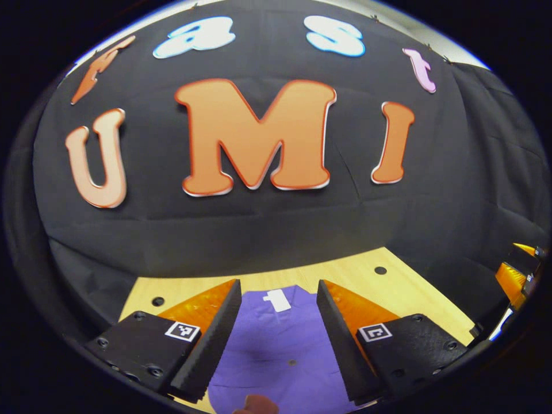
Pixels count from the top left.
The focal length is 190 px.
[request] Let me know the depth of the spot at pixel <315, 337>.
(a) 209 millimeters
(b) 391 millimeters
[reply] b
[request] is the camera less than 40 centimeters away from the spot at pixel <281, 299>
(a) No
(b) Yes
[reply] a
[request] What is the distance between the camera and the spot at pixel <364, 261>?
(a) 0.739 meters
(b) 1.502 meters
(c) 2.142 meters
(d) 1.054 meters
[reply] a
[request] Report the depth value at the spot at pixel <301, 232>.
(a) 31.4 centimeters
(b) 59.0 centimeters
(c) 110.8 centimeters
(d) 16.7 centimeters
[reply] b
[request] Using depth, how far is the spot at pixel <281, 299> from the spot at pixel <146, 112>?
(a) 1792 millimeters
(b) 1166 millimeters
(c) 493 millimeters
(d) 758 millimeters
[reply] d
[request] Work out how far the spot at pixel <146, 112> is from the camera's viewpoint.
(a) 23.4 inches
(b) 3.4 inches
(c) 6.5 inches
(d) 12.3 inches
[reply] d
